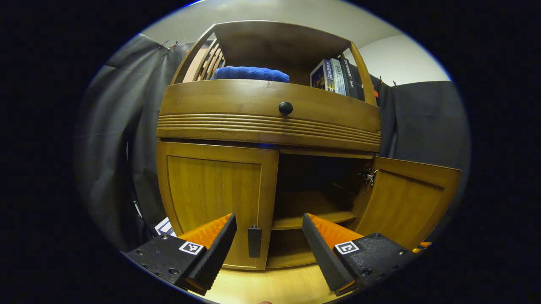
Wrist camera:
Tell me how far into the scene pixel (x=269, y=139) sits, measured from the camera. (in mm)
233

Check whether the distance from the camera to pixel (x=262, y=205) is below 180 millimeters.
no

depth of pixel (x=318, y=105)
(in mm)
235

